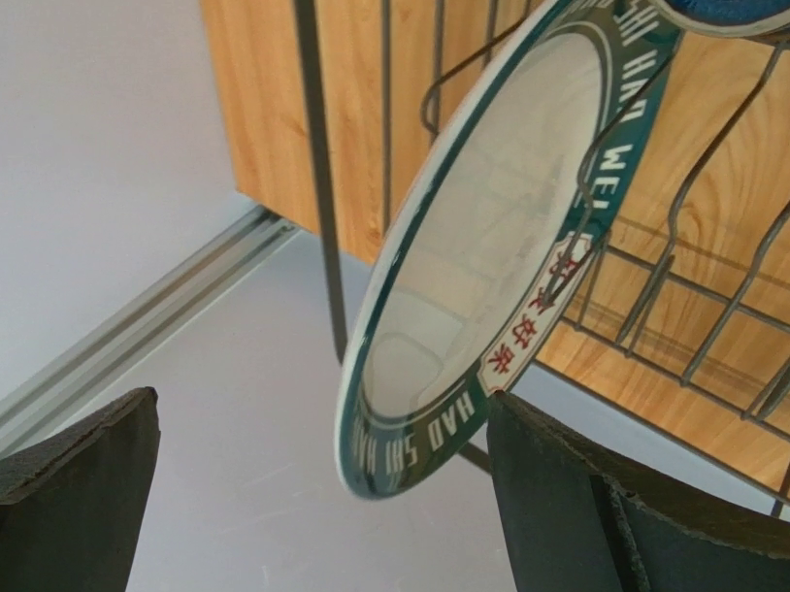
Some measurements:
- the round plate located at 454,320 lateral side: Right.
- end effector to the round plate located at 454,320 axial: 84 millimetres.
